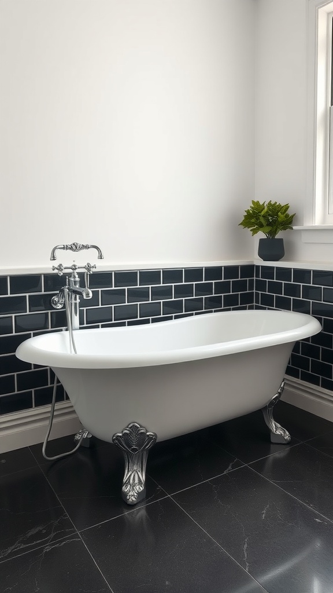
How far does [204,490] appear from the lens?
206 cm

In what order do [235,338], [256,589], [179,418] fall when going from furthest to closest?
[235,338] > [179,418] > [256,589]

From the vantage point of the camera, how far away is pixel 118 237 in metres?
2.74

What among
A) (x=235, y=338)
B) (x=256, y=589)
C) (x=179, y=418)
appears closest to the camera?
(x=256, y=589)

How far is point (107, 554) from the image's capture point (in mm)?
1654

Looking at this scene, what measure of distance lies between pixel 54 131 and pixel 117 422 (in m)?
1.61

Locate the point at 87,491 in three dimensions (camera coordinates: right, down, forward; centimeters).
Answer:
(-37, 90, 205)

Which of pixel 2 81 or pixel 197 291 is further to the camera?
pixel 197 291

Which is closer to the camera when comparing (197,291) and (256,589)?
(256,589)

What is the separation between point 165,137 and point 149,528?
7.37ft

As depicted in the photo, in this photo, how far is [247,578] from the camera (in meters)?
1.53

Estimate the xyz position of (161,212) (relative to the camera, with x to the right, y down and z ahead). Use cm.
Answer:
(-4, -55, 290)

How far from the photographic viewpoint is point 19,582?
5.01 ft

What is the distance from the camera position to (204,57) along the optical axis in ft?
9.87

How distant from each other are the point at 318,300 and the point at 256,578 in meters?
1.70

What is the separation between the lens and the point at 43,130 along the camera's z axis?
7.95ft

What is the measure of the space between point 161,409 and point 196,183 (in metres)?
1.67

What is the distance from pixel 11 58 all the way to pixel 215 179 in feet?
4.90

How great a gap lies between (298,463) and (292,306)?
108 cm

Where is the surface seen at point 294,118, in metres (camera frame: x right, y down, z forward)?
(0.87, -1.20, 2.99)

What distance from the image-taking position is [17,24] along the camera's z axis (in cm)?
229

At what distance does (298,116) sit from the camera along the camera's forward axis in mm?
2965

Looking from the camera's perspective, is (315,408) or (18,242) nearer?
(18,242)
